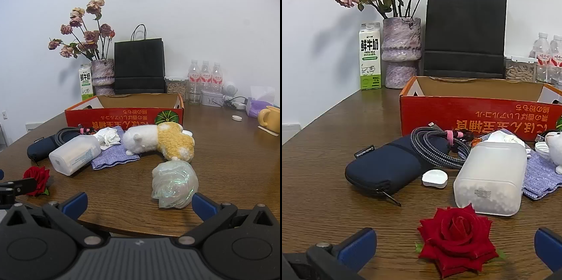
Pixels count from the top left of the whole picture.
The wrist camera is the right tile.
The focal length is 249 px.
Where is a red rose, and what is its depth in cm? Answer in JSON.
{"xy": [458, 240], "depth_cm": 17.8}
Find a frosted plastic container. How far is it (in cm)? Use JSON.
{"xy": [491, 179], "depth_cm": 22.3}
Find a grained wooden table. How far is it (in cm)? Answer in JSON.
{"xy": [291, 185], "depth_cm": 27.0}
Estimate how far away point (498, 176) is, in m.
0.23
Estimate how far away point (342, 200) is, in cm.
25.2
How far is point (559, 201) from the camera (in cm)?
26.6
